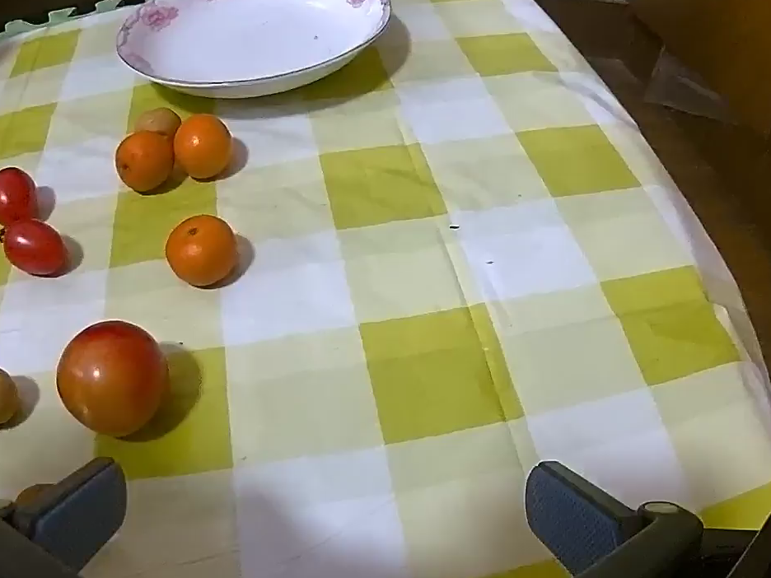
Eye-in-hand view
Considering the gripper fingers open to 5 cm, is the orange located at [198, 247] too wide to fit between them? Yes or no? No
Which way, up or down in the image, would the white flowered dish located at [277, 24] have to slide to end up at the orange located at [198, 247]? down
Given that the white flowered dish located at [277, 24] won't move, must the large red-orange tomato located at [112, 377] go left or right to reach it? right
